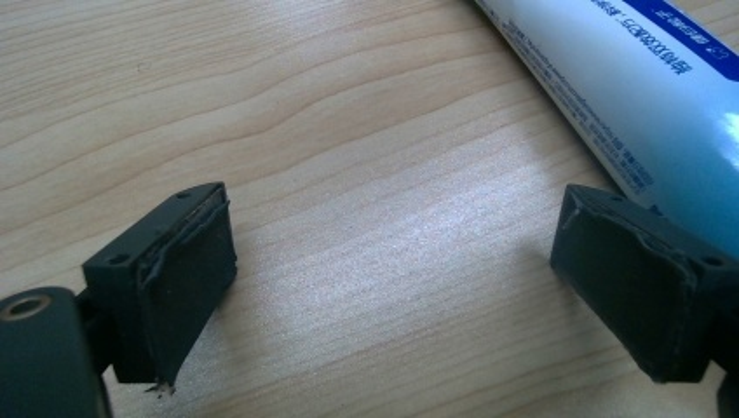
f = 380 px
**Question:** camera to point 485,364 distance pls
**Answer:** 9.3 cm, roughly.

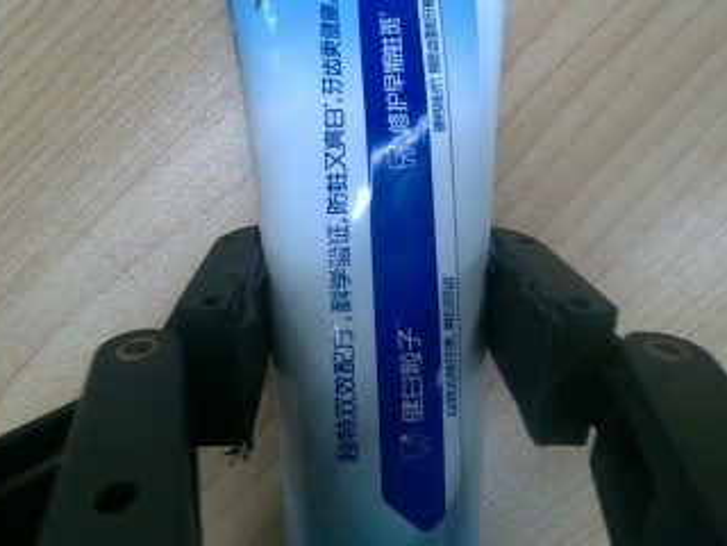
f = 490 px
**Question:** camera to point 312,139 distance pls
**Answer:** 7.4 cm, roughly.

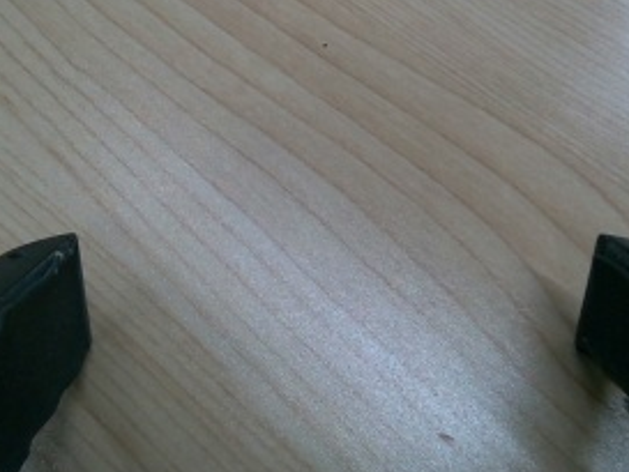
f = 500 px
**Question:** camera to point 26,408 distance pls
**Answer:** 6.5 cm, roughly.

